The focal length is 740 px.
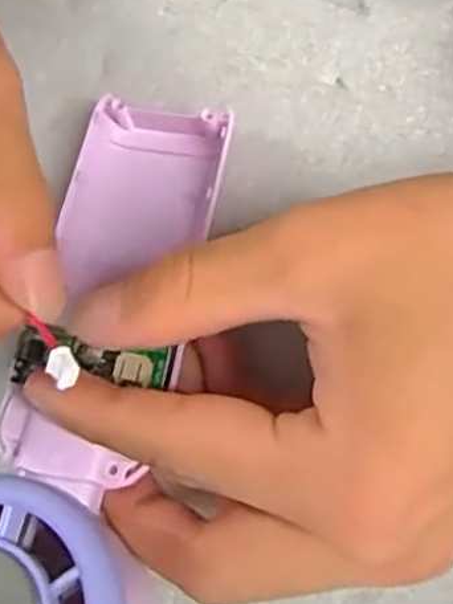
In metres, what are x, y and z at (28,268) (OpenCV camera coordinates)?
(-0.043, -0.009, 0.167)

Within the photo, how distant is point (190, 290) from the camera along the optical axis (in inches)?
6.20

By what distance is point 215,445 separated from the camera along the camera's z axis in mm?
152

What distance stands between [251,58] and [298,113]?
0.98 inches

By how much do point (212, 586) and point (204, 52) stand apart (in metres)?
0.152

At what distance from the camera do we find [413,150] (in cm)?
22.0

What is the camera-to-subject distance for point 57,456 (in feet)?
0.607

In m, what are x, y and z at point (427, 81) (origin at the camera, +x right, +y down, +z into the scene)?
(0.064, -0.070, 0.222)

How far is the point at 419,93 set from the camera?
22.2 centimetres

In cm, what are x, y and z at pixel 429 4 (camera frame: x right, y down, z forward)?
(6.7, -9.7, 22.4)

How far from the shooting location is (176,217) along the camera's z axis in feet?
0.724

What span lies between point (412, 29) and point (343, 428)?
0.467 feet

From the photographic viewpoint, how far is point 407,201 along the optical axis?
152 mm

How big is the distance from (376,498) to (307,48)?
0.474 feet

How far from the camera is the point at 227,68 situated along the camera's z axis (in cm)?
23.1

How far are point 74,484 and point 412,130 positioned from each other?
13.6 cm

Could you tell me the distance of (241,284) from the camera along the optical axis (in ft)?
0.506

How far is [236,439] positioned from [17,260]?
6.1cm
